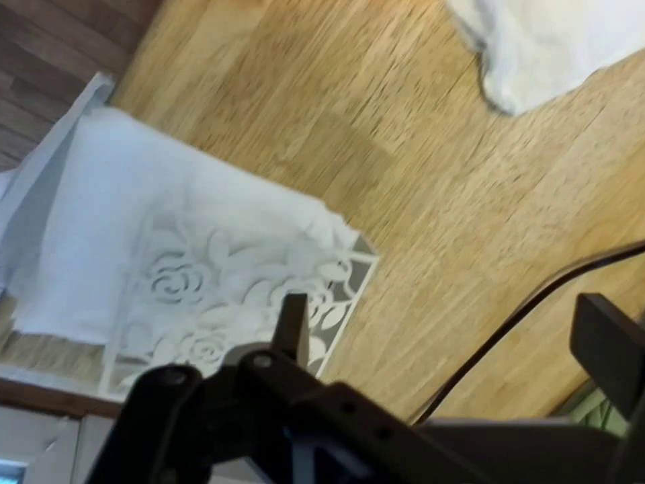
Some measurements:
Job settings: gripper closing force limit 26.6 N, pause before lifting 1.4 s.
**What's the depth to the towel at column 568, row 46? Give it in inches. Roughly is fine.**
13 in

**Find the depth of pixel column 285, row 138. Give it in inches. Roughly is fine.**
12 in

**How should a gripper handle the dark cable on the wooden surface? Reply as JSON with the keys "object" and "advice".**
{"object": "dark cable", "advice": "Avoid snagging or pulling it, and keep the gripper's path clear of it."}

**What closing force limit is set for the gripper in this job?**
The gripper's closing force limit is 26.6 N.

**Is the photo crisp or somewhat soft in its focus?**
The photo is somewhat soft and blurry.

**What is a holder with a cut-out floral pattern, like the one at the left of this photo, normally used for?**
It is normally used to keep napkins or paper towels together and within easy reach.

